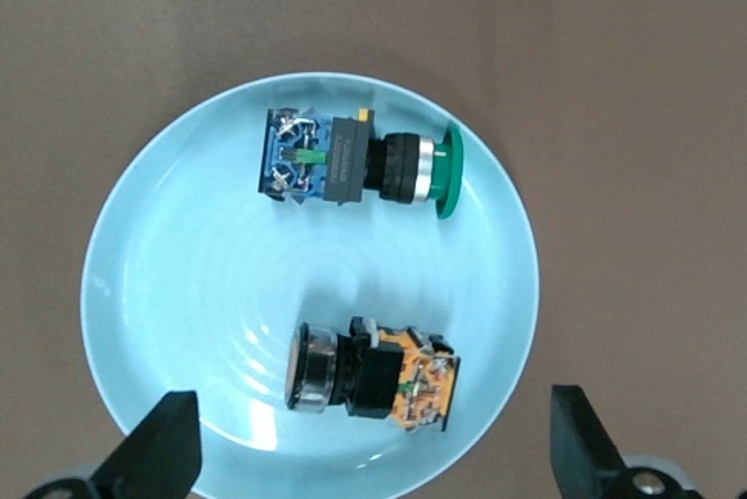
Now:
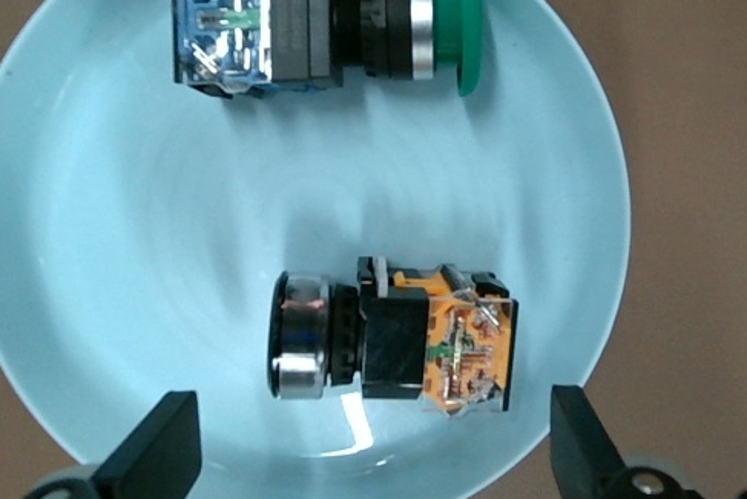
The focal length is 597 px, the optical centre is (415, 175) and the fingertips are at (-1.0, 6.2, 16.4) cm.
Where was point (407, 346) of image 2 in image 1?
[385, 382]
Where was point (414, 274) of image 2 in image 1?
[390, 331]
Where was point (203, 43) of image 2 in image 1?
[280, 169]
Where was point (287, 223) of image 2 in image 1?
[305, 287]
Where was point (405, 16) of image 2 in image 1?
[414, 167]
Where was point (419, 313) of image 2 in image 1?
[396, 361]
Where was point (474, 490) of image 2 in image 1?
[412, 488]
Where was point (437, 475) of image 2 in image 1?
[389, 474]
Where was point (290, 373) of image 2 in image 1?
[308, 395]
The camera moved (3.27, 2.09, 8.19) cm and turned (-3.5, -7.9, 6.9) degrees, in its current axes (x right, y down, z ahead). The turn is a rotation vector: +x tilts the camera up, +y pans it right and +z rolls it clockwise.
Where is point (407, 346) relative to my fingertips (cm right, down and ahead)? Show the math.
Match in image 1: (385, 382)
Lens distortion: small
Corrected for the turn = (385, 382) rotated by (3.5, 7.9, -6.9) degrees = (490, 340)
Shift in x = 490 - 407 = 83 px
Pixels from centre = 490 - 415 = 75 px
Depth = (focal length * move right - pixels from centre * move ahead) / shift = (597 * 3.27 - 75 * 8.19) / 83 = (1952.19 - 614.25) / 83 = 1337.94 / 83 = 16.1 cm
Right of the camera = (x - centre x) * depth / focal length = (407 - 415) * 16.1 / 597 = -0.2 cm
Down from the camera = (y - centre y) * depth / focal length = (346 - 175) * 16.1 / 597 = 4.6 cm
From the fingertips = (right, down, depth) - fingertips = (-0.2, 4.6, 16.1) - (-1.0, 6.2, 16.4) = (0.8, -1.6, -0.3) cm
Is that point where the fingertips would close? maybe
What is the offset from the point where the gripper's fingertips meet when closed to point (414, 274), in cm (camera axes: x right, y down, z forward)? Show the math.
Match in image 1: (390, 331)
Lens distortion: small
Corrected for the turn = (390, 331) rotated by (3.5, 7.9, -6.9) degrees = (489, 290)
Shift in x = 489 - 414 = 75 px
Pixels from centre = 489 - 415 = 74 px
Depth = (focal length * move right - pixels from centre * move ahead) / shift = (597 * 3.27 - 74 * 8.19) / 75 = (1952.19 - 606.06) / 75 = 1346.13 / 75 = 17.9 cm
Right of the camera = (x - centre x) * depth / focal length = (414 - 415) * 17.9 / 597 = 0.0 cm
Down from the camera = (y - centre y) * depth / focal length = (274 - 175) * 17.9 / 597 = 3.0 cm
From the fingertips = (right, down, depth) - fingertips = (0.0, 3.0, 17.9) - (-1.0, 6.2, 16.4) = (1.0, -3.2, 1.5) cm
Is that point where the fingertips would close? no
